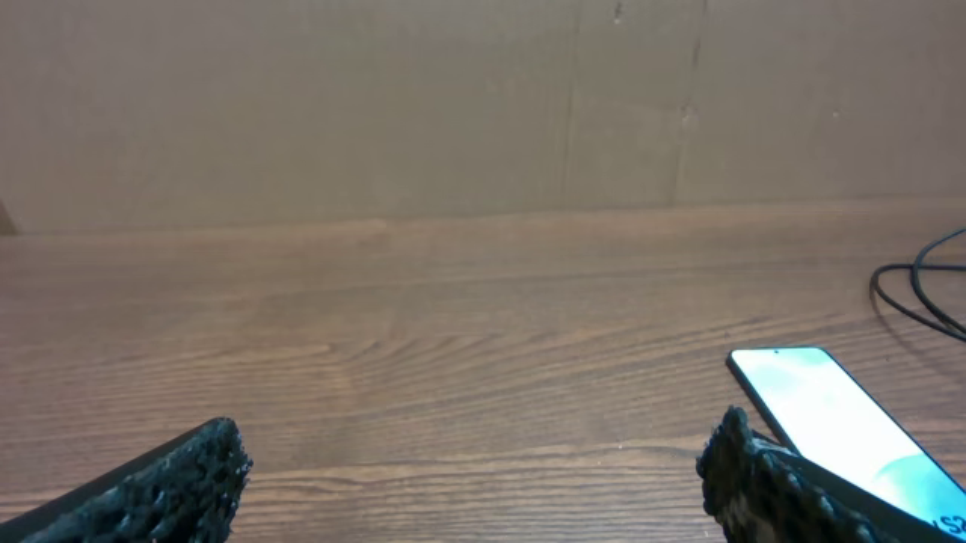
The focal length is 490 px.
> How far should the hand move laterally to line up with the phone @ (x=826, y=420)?
(1) right by 21.9 cm
(2) left by 21.9 cm
1
> Distance the end effector must still advance to come level with the phone @ (x=826, y=420)?
(1) 121.8 cm
(2) 32.4 cm
(3) 62.9 cm
(4) 16.7 cm
4
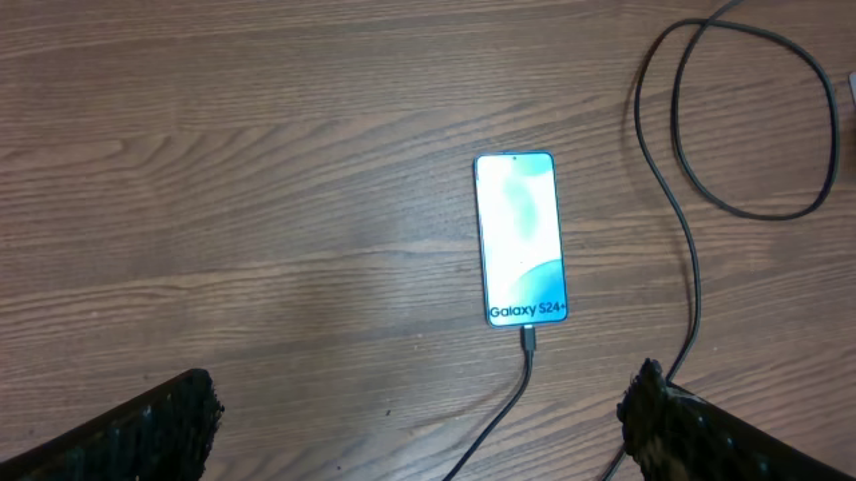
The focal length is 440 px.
> How far should the hand move laterally to line up with the phone @ (x=515, y=175)?
(1) left by 8.0 cm
(2) right by 8.0 cm
2
> Distance the end effector must still advance to come level with the phone @ (x=515, y=175)?
(1) 55.9 cm
(2) 31.7 cm
2
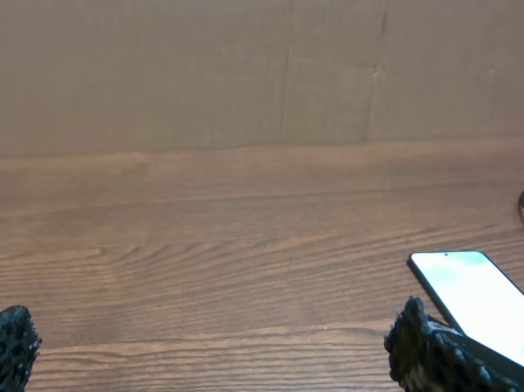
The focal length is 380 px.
> How far should the hand move laterally to line up with the phone @ (x=484, y=307)?
(1) left by 21.9 cm
(2) right by 21.9 cm
2
> Distance the end effector must still advance to come level with the phone @ (x=484, y=307)?
(1) 16.7 cm
(2) 41.8 cm
(3) 26.5 cm
1
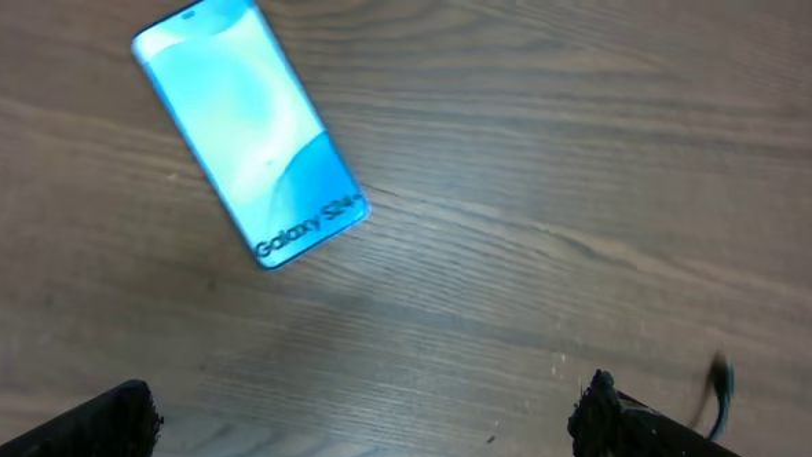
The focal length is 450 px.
> How far should the hand move laterally to line up with the phone @ (x=209, y=54)?
(1) left by 9.4 cm
(2) right by 9.4 cm
1
> Distance the end effector must still advance to come level with the phone @ (x=209, y=54)?
(1) 20.7 cm
(2) 32.3 cm
1
